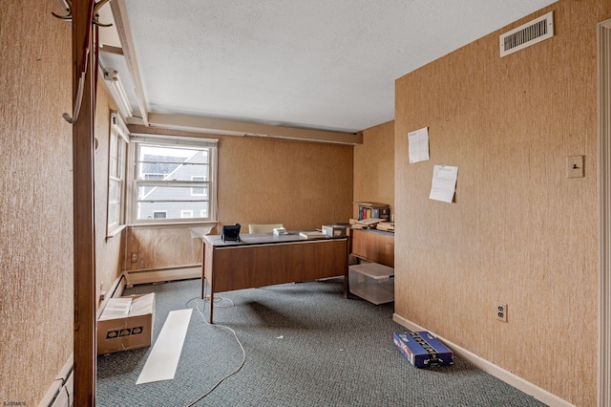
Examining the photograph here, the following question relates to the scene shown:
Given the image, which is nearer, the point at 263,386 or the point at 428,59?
the point at 263,386

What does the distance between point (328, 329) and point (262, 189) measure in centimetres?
275

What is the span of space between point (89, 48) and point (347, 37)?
67.8 inches

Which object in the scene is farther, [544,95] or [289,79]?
[289,79]

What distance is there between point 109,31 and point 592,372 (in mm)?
3643

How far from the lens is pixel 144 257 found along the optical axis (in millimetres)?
4152

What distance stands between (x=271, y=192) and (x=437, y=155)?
3028 mm

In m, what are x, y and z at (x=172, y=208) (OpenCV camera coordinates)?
(-2.08, 0.08, 4.44)

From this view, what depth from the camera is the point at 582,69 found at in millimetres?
1585

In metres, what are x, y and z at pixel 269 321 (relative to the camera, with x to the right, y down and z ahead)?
(-0.36, 1.18, 2.86)

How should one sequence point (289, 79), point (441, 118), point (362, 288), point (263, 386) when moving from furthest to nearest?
1. point (362, 288)
2. point (289, 79)
3. point (441, 118)
4. point (263, 386)

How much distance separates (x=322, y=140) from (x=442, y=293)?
3.25m

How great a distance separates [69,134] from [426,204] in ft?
8.84

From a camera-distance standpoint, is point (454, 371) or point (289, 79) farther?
point (289, 79)

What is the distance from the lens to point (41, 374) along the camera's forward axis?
1369 mm

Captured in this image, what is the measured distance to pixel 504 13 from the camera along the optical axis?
5.98 feet

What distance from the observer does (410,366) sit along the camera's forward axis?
210cm

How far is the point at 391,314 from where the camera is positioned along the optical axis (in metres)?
3.03

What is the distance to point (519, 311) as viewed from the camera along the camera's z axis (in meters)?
1.87

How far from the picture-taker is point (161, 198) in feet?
14.4

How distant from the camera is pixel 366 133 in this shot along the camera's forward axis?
16.7 ft

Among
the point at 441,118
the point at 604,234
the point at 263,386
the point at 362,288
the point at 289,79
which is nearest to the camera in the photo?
the point at 604,234

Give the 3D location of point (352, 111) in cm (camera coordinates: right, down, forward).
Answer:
(65, -128, 395)
